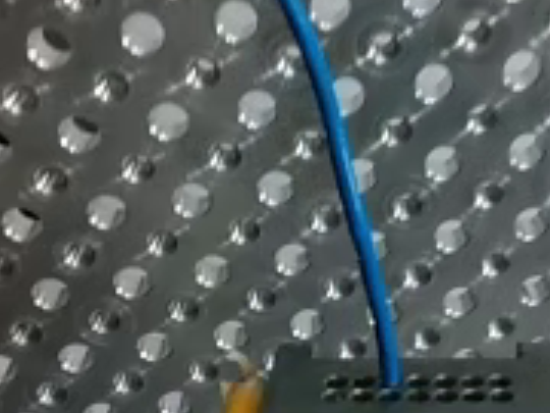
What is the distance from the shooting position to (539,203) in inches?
8.61

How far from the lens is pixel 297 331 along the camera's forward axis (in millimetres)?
239

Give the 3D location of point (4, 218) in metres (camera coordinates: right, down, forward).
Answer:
(-0.063, 0.003, 0.227)

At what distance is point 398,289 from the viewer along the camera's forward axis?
0.232 m

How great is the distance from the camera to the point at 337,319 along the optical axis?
237 mm

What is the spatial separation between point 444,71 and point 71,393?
130mm

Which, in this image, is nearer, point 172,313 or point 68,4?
point 68,4

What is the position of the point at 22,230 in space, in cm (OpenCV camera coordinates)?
(-5.9, 0.6, 22.9)

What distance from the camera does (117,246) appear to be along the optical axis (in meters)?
0.229

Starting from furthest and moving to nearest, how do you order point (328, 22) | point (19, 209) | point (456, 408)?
point (19, 209) > point (328, 22) > point (456, 408)

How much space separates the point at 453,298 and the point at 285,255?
4.5cm

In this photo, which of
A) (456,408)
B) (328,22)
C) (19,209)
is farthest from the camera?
(19,209)

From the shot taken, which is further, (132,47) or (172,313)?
(172,313)

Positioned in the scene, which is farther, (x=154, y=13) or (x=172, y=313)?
(x=172, y=313)

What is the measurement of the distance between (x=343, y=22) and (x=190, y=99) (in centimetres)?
3.8

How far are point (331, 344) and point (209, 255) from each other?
41 mm

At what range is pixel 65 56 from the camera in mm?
208

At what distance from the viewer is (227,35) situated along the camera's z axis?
0.670 ft

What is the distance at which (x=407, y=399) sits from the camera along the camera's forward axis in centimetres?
11.7

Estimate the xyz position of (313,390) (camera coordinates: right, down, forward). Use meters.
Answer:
(0.005, 0.024, 0.122)

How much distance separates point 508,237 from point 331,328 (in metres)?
0.052

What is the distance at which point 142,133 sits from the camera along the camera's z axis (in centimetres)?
21.6

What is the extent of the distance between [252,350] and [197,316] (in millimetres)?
17
